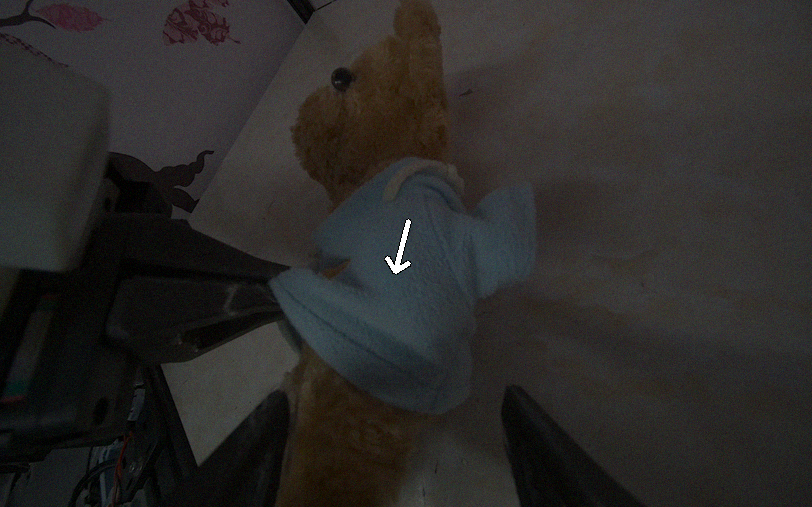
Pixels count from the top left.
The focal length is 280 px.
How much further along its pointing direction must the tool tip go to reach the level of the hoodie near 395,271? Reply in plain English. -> Something like 31 millimetres.
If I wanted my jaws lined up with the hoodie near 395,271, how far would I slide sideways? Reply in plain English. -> It's 2 millimetres right.
